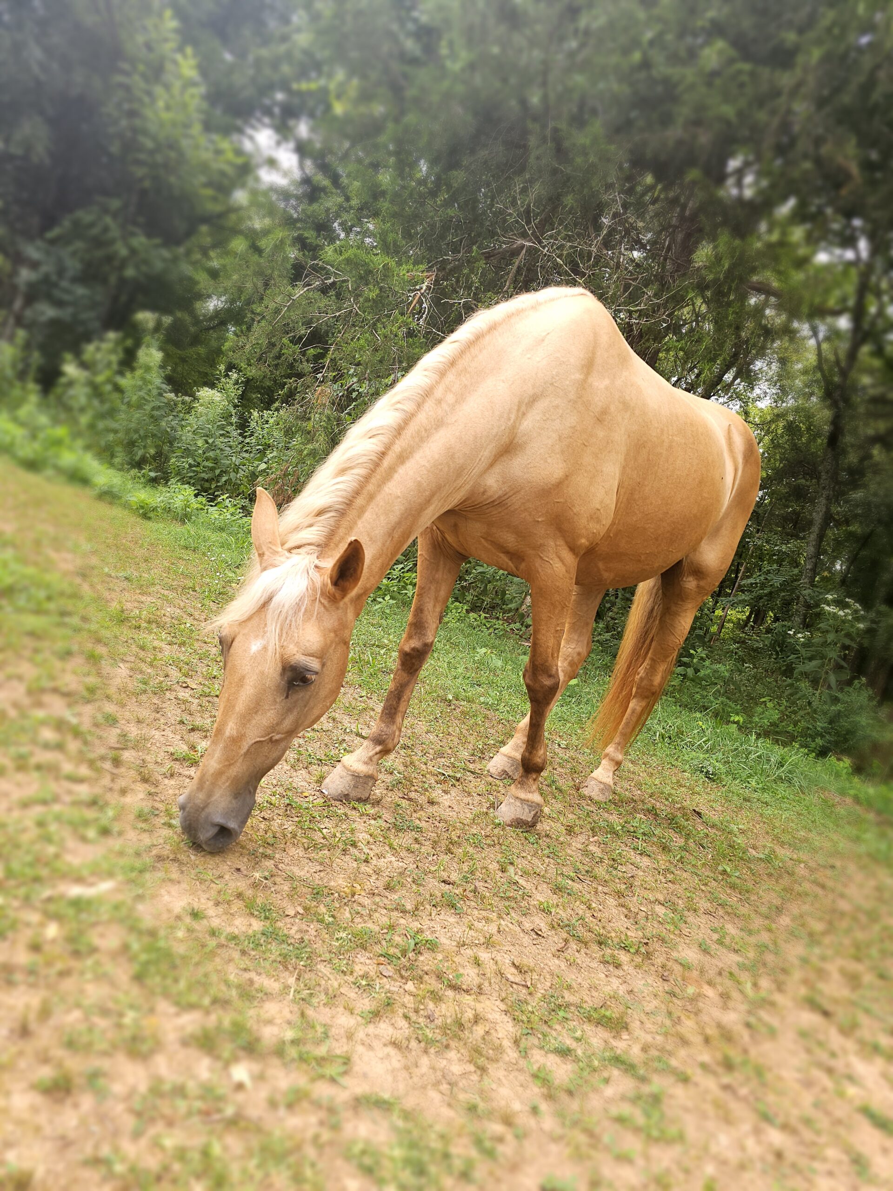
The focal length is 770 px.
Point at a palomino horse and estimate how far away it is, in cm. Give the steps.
Location: (509, 503)
Edges: (180, 803), (699, 398)
Size in pixels = sqrt((699 - 180)**2 + (803 - 398)**2) = 658 px
Real size ~ 165.0 cm
Depth = focal length * real size / size in pixels = 770 * 165.0 / 658 = 193.1 cm
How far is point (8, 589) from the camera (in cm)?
86.4
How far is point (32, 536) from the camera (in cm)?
87.1
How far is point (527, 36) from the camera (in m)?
1.047
